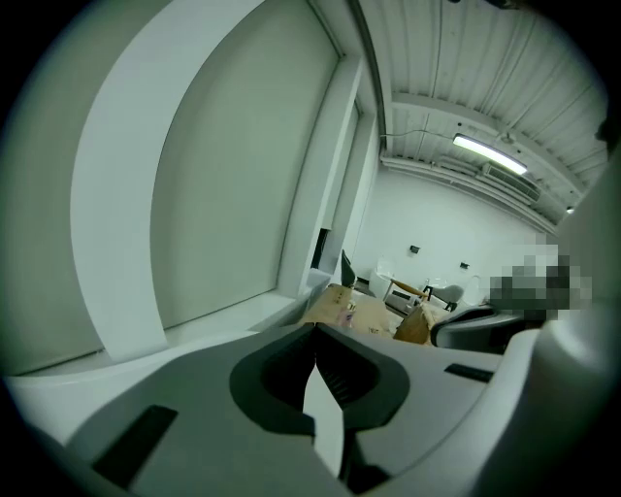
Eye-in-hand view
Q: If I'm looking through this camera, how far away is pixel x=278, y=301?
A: 98.3 centimetres
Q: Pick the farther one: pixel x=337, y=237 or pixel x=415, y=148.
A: pixel x=415, y=148
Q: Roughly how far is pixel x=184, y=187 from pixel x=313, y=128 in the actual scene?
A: 95.4 centimetres
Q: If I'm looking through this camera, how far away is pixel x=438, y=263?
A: 243.0 centimetres
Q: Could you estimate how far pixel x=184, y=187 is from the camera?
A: 41.2 centimetres
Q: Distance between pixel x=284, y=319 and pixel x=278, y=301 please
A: 14.5 centimetres
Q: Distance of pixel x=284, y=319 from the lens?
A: 98.2 centimetres
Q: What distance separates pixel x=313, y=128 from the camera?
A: 89.8 centimetres
